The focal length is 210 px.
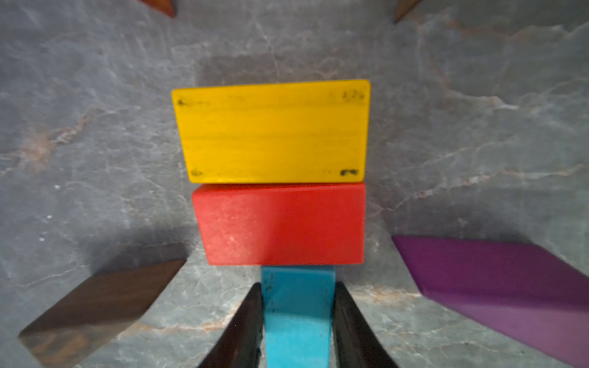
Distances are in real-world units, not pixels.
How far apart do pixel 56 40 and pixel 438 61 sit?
0.14 meters

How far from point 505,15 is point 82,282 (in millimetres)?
201

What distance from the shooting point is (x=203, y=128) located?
67 millimetres

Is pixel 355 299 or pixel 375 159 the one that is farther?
pixel 355 299

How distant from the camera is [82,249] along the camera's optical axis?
10.4cm

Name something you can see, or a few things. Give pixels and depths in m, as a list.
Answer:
- purple wedge (497,293): 0.064 m
- dark brown wedge (95,306): 0.086 m
- yellow block (272,132): 0.066 m
- teal bar (298,306): 0.086 m

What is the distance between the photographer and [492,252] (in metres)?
0.08

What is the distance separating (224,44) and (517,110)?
104 millimetres

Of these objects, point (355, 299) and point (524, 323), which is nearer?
point (524, 323)

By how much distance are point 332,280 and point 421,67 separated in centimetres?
7.9

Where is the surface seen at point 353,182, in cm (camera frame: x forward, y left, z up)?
(6.9, -2.0, -0.1)

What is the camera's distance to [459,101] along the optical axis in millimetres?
72

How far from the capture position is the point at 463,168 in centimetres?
7.8

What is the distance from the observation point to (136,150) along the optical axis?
86 millimetres

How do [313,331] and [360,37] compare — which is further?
[313,331]

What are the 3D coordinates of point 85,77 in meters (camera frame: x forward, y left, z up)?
(0.078, 0.080, 0.036)

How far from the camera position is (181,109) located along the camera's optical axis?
0.07 meters

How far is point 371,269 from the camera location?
3.74 inches
